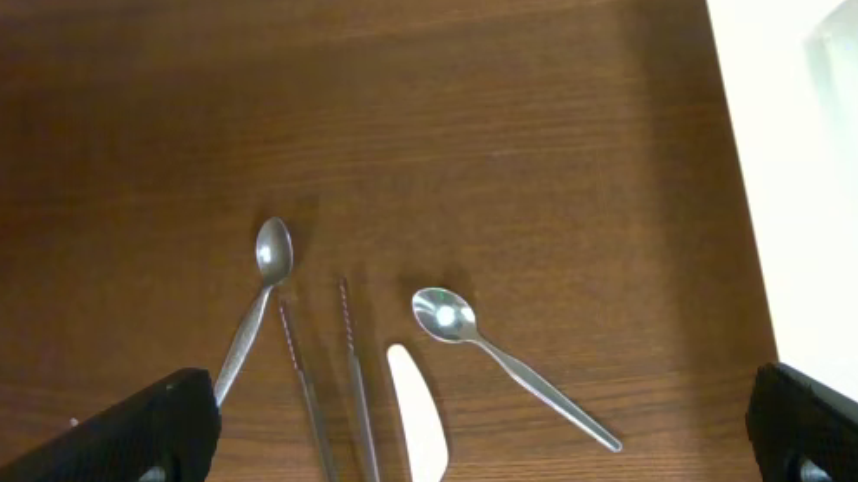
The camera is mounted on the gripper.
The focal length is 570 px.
am i left of the small spoon located at (271, 245)
(yes/no)
no
How much approach distance remains between the fingertips and the utensil located at (441, 309), in millimetres?
198
The small spoon located at (271, 245): still ahead of the fingertips after they advance 450 millimetres in the direction they face? (yes/no)
no
Left or right: where is the utensil located at (441, 309) relative to the jaws?
left
